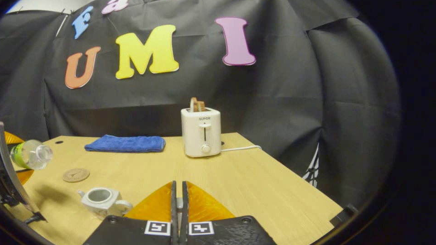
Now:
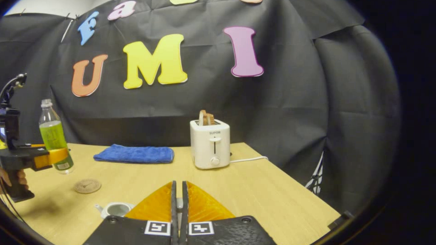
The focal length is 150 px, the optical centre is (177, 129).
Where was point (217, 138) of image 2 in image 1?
[207, 124]
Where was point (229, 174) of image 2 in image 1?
[221, 163]
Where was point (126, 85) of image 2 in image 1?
[118, 75]
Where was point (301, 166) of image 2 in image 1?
[296, 156]
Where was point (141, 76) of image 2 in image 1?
[133, 66]
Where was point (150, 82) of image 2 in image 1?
[141, 72]
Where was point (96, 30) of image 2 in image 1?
[89, 24]
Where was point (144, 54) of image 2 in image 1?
[137, 44]
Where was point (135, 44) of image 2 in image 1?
[127, 36]
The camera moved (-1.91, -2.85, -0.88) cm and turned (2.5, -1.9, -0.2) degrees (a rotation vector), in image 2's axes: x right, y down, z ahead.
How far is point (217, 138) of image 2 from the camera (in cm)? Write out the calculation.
Match in image 1: (207, 124)
Lens distortion: small
Without the rotation = (207, 124) rotated by (-2.5, 1.9, 0.2) degrees = (212, 131)
Shift in y = 131 - 138 = -7 px, too small to triangulate
Depth by eye ≈ 47.7 cm
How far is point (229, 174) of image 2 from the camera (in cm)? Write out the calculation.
Match in image 1: (221, 163)
Lens distortion: too large to triangulate
Depth by eye ≈ 44.9 cm
